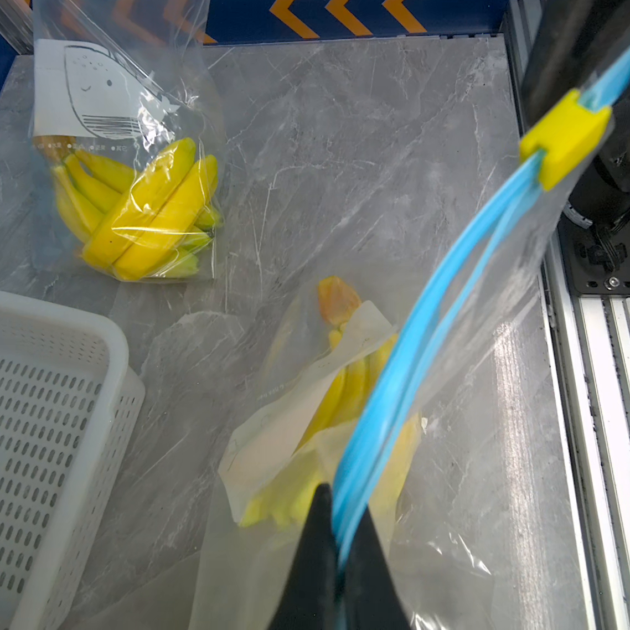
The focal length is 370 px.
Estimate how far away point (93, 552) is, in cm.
33.0
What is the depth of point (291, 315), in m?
0.391
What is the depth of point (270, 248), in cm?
42.0
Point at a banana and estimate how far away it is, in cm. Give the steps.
Position in the image: (165, 232)
Opposite edges: (125, 280), (217, 166)
Apparent size = sqrt((217 - 125)**2 + (280 - 166)**2) = 146 px
True size ~ 14.5 cm
Distance = focal length * true size / apparent size = 370 * 14.5 / 146 = 36.7 cm
